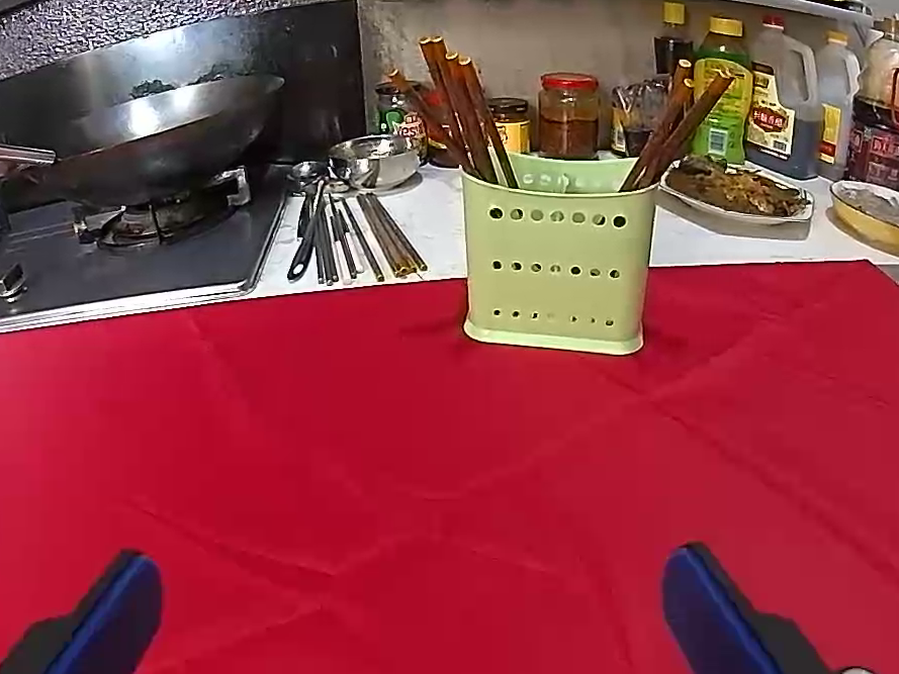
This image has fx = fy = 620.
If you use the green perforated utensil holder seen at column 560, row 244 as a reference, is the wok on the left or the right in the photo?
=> left
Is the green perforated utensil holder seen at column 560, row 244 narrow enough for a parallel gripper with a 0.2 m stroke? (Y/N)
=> Y
